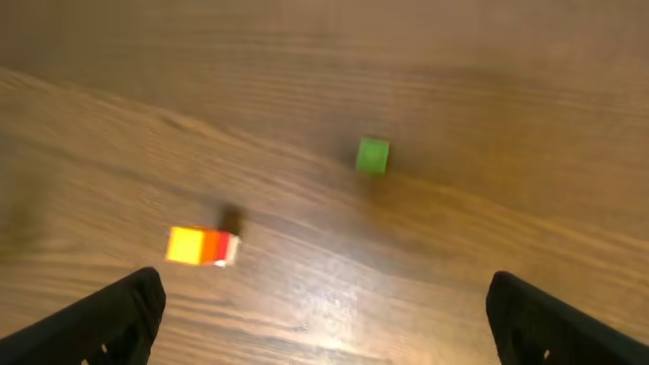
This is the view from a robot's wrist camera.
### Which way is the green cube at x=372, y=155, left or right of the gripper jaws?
Right.

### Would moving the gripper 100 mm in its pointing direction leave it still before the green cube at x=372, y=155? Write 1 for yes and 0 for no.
1

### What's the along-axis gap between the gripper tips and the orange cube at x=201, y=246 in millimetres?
129 mm.

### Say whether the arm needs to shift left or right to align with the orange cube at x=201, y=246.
Left.

